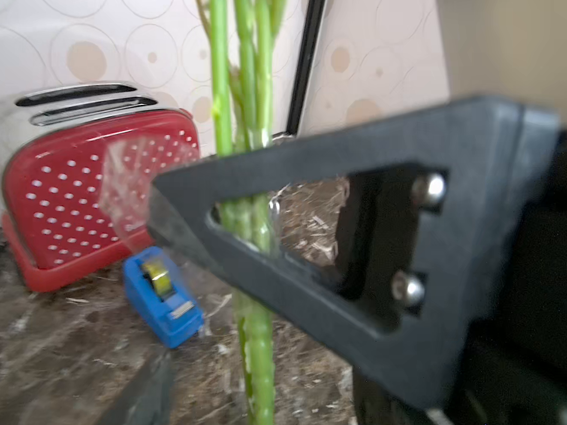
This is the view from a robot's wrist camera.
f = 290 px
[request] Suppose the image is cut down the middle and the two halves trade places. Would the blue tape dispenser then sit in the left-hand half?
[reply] no
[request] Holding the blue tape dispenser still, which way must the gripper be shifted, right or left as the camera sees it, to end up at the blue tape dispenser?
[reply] left
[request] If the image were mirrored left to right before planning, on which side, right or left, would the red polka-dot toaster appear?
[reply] right
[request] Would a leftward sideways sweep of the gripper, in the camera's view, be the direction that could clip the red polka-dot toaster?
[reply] yes
